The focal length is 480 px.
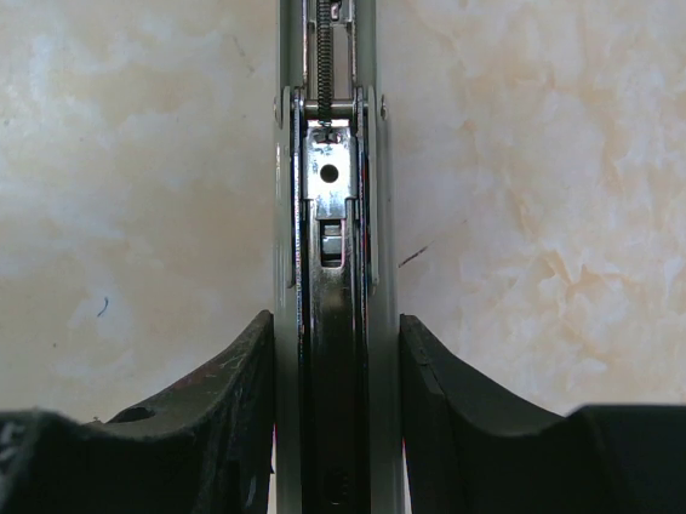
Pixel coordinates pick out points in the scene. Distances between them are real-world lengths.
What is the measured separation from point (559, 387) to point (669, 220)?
101 mm

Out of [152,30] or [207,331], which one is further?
[207,331]

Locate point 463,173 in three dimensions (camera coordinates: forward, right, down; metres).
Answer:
(0.190, 0.048, -0.033)

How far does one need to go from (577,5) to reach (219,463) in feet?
0.703

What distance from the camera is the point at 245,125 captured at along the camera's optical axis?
160 mm

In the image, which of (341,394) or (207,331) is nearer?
(341,394)

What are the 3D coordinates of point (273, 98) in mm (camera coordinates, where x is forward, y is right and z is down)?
(161, -23, -53)

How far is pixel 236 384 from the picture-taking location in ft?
0.293

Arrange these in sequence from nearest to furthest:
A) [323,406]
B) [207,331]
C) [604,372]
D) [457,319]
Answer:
[323,406] < [207,331] < [457,319] < [604,372]

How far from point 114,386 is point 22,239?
0.184 ft

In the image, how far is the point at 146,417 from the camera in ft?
0.238

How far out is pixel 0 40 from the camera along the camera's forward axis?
0.443 ft

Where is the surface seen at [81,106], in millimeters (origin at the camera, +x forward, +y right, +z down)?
(144, -78, -45)

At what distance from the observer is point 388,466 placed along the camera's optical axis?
0.397ft

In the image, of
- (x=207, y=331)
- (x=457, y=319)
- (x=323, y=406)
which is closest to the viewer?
(x=323, y=406)

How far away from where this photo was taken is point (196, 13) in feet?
0.488

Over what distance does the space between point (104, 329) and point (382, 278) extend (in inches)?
3.78

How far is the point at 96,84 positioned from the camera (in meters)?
0.144

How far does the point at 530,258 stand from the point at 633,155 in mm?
71

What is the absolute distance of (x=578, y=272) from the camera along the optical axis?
22.0 cm

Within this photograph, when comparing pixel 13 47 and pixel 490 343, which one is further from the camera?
pixel 490 343

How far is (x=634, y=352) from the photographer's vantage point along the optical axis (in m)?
0.244

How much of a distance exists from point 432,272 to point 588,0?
12.9 centimetres
